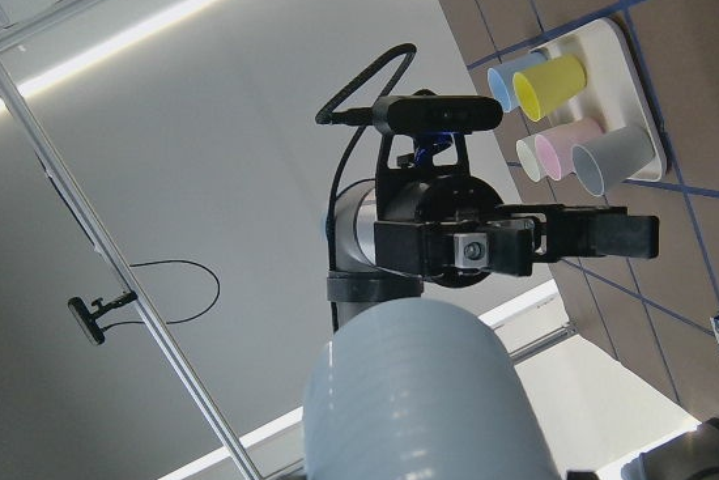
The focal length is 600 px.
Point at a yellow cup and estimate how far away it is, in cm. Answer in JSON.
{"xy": [556, 80], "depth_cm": 86.5}
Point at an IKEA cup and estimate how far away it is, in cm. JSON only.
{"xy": [527, 156], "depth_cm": 100.9}
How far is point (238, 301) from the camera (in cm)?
238.1
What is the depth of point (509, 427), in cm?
13.8
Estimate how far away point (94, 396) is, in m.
2.376
